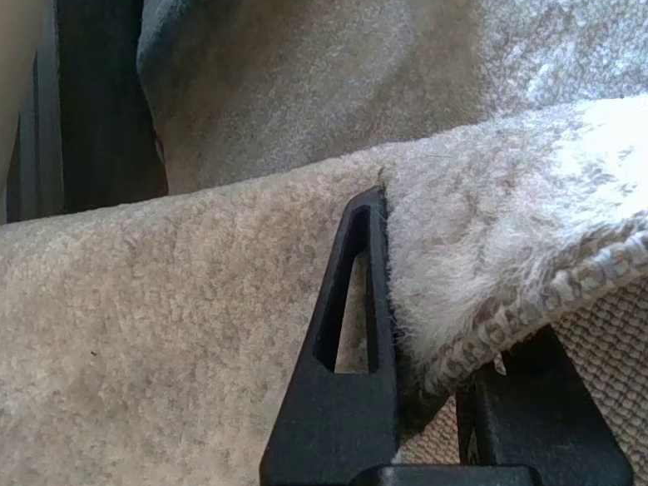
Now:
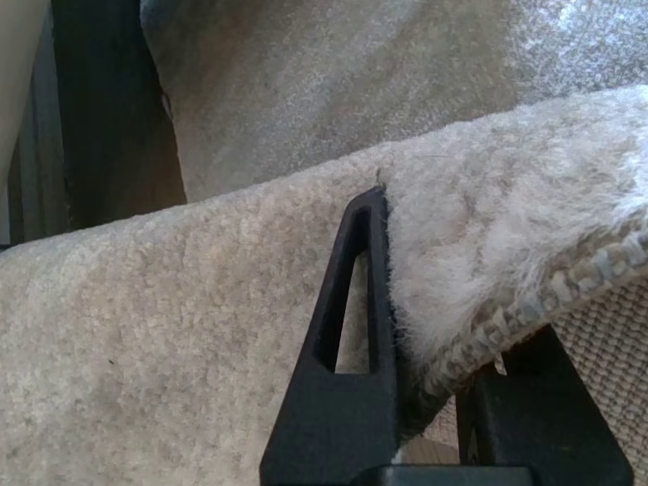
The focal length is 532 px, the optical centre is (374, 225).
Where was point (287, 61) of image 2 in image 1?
[272, 115]
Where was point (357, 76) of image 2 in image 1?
[337, 134]
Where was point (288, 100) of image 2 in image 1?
[272, 152]
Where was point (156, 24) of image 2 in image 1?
[151, 70]
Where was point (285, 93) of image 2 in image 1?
[270, 146]
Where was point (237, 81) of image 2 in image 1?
[225, 131]
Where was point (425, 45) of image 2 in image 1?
[401, 108]
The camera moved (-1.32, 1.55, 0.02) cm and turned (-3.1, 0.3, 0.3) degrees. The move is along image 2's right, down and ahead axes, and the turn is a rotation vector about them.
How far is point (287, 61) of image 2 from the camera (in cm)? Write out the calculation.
Same point in image 1: (272, 115)
Lens distortion: small
With the camera's turn undone = (272, 115) rotated by (3.1, -0.3, -0.3) degrees = (267, 85)
Shift in y = 85 - 61 = 24 px
Pixels from centre = 85 - 225 = -140 px
Depth = (focal length × move down - pixels from centre × move ahead) / shift = (532 × 1.55 - (-140) × 0.02) / 24 = (824.6 - (-2.8)) / 24 = 827.4 / 24 = 34.5 cm
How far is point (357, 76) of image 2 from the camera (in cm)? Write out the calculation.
Same point in image 1: (337, 134)
Lens distortion: small
With the camera's turn undone = (337, 134) rotated by (3.1, -0.3, -0.3) degrees = (333, 104)
Shift in y = 104 - 76 = 28 px
Pixels from centre = 104 - 225 = -121 px
Depth = (focal length × move down - pixels from centre × move ahead) / shift = (532 × 1.55 - (-121) × 0.02) / 28 = (824.6 - (-2.42)) / 28 = 827.02 / 28 = 29.5 cm
